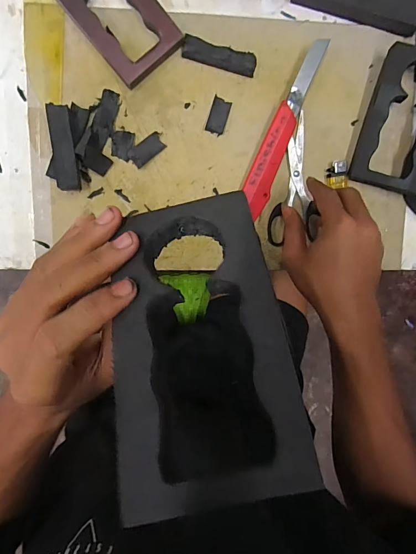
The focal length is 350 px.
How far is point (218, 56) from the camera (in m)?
0.38
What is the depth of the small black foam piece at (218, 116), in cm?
39.5
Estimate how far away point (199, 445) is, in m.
0.16
